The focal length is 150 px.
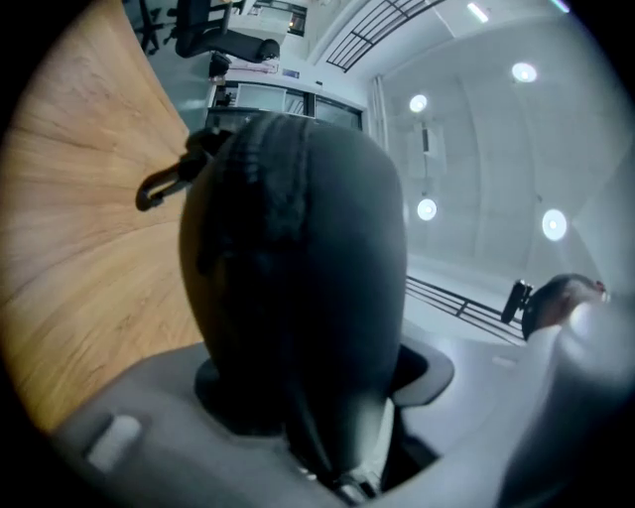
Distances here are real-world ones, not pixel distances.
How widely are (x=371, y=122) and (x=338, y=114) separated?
940 millimetres

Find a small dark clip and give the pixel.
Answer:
[161, 186]

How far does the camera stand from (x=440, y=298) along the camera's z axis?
181.6 centimetres

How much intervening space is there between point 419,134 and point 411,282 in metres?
3.638

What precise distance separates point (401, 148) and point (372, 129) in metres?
0.967

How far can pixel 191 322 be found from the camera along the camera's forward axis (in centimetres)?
49.6

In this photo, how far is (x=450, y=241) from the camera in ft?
9.360

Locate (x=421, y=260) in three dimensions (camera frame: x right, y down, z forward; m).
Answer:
(2.458, 0.208, 3.458)

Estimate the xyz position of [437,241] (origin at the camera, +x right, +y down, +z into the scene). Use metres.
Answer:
(2.713, -0.262, 3.142)

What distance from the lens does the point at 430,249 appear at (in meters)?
3.296

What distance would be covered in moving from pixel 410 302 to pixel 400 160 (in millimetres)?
3818

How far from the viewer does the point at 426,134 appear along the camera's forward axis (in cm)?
263.1

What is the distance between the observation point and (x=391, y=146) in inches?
140.73

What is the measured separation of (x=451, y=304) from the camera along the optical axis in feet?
5.275

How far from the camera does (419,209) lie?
338.1cm
